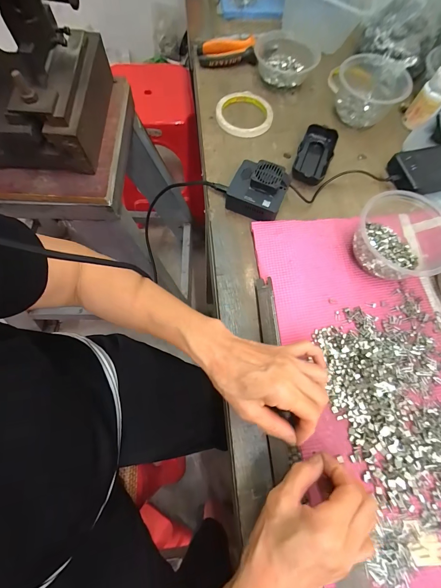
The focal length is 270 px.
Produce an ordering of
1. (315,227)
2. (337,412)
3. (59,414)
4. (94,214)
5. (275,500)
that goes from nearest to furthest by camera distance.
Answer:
(275,500) → (59,414) → (337,412) → (315,227) → (94,214)

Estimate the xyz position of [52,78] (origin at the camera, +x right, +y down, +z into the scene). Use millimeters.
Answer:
(-256, -328, 411)

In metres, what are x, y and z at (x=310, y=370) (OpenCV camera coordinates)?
(0.091, 0.078, 0.276)

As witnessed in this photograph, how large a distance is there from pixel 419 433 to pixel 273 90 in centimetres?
56.9

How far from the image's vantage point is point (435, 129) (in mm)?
468

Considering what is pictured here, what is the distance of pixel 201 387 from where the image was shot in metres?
0.558

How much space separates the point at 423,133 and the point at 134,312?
0.561m

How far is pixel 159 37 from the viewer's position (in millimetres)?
1114

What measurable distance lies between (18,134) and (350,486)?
0.576 m

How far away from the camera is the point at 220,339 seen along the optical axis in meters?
0.279

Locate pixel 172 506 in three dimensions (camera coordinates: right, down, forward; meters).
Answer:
(-0.149, 0.663, 0.844)

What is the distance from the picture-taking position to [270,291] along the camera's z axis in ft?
1.130

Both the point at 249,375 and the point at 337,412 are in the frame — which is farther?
the point at 337,412

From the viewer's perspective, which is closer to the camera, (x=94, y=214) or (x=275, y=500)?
(x=275, y=500)

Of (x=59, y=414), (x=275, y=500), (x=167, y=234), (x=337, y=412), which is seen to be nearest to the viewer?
(x=275, y=500)

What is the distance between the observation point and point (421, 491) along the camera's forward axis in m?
0.281

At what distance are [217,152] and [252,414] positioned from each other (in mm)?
388

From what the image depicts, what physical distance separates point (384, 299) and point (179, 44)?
1414mm

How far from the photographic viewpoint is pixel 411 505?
0.907 ft

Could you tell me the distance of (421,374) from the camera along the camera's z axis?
12.70 inches

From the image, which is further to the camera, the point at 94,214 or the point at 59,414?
the point at 94,214

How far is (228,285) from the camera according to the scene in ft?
1.200

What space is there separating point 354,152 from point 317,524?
50.9 cm
